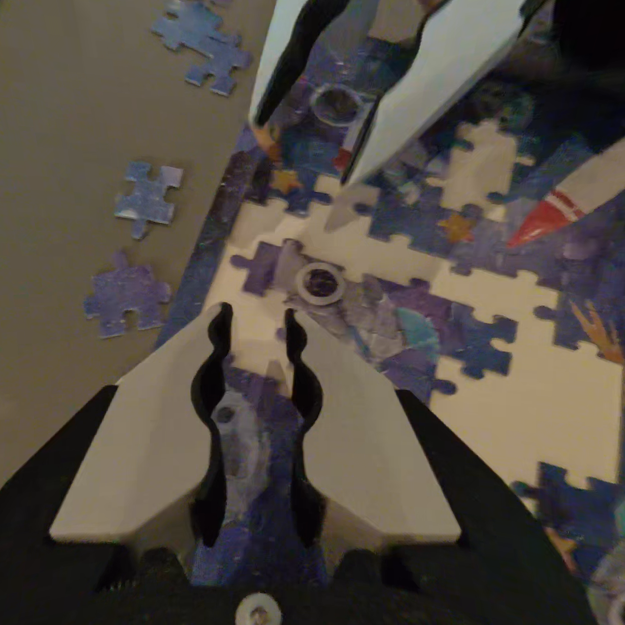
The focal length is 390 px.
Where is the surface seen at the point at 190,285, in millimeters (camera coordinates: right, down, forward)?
(-57, -11, 175)

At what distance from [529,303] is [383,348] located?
2.88 inches

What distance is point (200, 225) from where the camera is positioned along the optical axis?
0.187 metres

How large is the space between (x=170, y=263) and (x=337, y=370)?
4.38 inches

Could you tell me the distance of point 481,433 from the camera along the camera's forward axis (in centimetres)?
17.0

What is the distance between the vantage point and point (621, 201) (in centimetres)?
22.6

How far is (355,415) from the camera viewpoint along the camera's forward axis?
0.088 metres

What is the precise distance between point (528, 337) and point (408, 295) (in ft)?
0.185

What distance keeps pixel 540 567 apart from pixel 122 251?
0.598ft

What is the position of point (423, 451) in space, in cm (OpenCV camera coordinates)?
(2.2, 2.9, 8.0)

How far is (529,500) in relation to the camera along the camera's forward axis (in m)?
0.163

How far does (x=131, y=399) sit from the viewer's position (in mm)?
85

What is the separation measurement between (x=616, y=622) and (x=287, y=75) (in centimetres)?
23.7

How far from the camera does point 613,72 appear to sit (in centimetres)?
26.8

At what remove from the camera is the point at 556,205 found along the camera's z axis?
22.0 centimetres

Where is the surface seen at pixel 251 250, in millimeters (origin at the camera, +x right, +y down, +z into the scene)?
(-31, -28, 187)

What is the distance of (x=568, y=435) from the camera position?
0.176 meters
